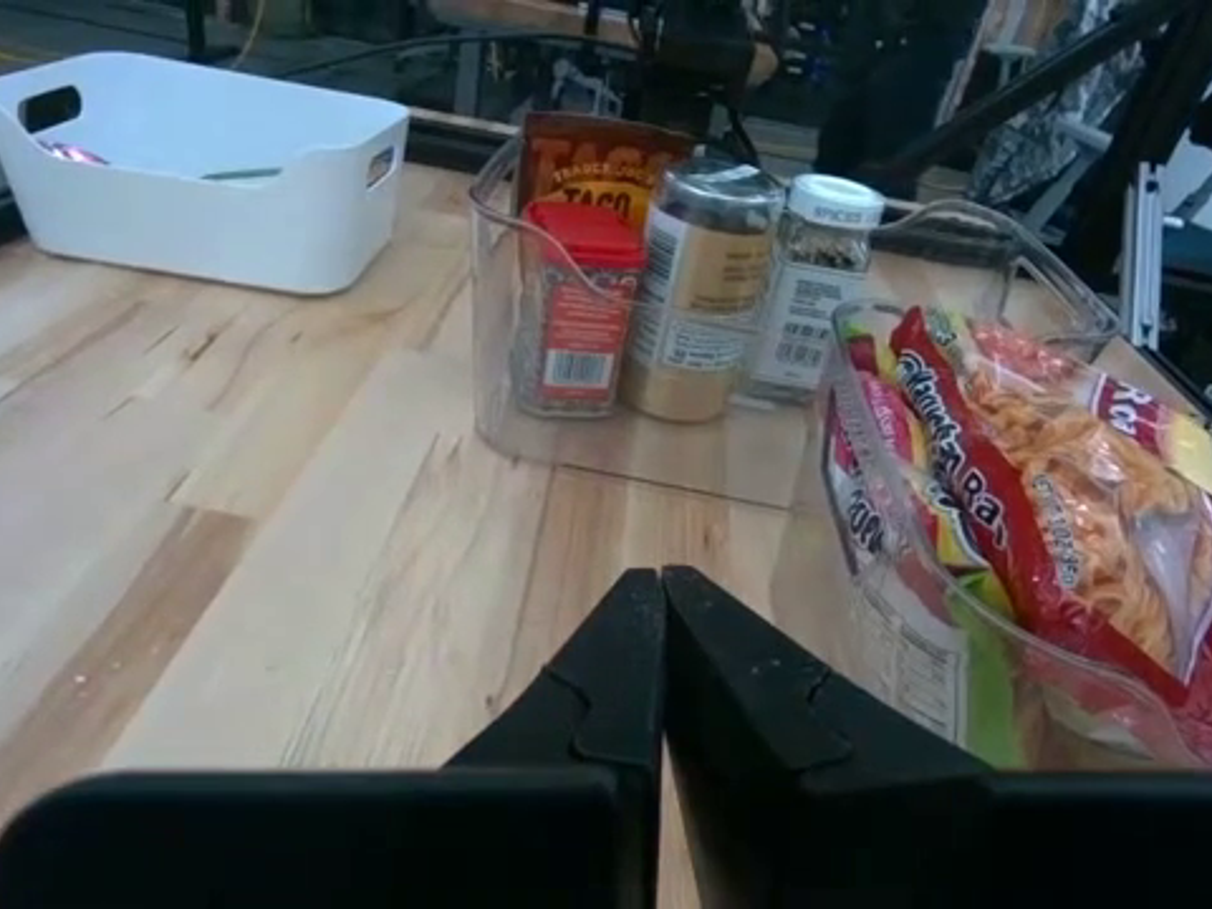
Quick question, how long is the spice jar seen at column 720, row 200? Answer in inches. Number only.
4.7

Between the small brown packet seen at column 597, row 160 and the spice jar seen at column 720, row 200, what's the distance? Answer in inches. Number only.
2.8

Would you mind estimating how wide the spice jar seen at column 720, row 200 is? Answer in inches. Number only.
2.1

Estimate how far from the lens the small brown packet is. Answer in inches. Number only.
15.1

